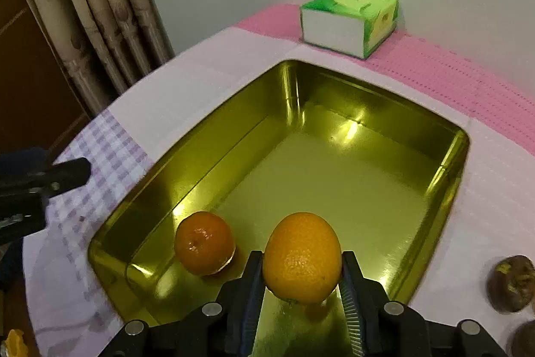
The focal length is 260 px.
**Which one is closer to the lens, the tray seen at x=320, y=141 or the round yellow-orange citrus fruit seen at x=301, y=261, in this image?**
The round yellow-orange citrus fruit.

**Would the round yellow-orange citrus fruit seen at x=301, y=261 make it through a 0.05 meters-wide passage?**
Yes.

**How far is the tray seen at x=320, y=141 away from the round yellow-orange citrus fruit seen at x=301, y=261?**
5.7 inches.

